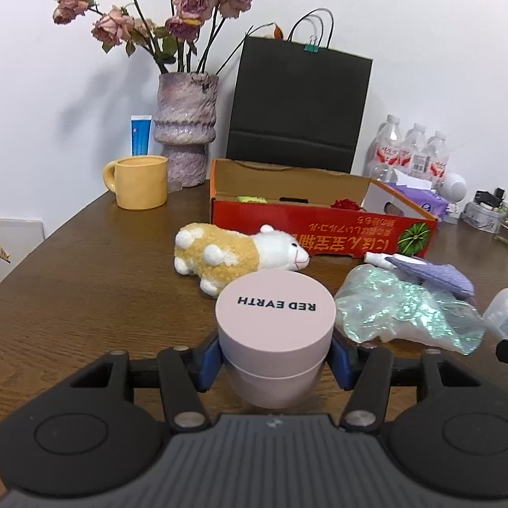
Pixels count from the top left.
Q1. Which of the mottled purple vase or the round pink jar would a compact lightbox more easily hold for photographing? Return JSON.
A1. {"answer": "the round pink jar"}

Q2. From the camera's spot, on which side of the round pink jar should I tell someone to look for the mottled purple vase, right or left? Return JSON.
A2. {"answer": "left"}

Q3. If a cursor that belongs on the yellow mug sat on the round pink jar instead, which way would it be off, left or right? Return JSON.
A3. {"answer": "right"}

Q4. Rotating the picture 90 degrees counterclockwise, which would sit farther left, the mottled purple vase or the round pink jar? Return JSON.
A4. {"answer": "the mottled purple vase"}

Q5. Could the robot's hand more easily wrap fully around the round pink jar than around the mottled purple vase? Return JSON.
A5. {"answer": "yes"}

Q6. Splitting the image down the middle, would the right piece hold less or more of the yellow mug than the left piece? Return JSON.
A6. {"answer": "less"}

